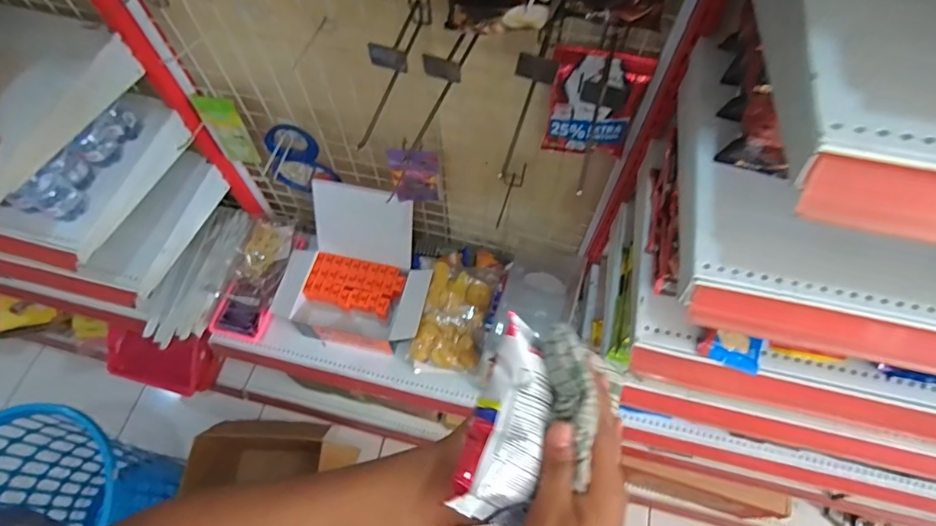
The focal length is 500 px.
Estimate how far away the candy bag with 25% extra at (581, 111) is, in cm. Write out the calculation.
Opposite edges: (596, 48), (583, 153)
Physical span ≈ 15.7 cm
Span in pixels = √((596 - 583)² + (153 - 48)²) = 106 px
Depth = focal length · physical span / span in pixels = 500 · 15.7 / 106 = 74.1 cm
